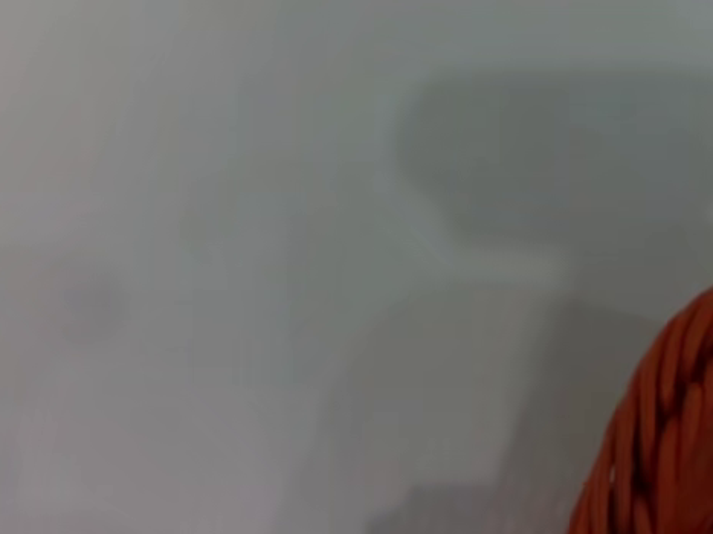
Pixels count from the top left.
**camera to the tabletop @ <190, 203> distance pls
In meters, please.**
0.303 meters

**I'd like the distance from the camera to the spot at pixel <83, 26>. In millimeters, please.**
326 millimeters

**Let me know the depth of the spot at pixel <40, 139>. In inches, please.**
12.5 inches

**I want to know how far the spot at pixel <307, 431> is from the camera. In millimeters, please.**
279 millimeters

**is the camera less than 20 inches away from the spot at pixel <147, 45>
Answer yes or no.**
Yes

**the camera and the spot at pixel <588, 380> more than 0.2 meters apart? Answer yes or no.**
Yes

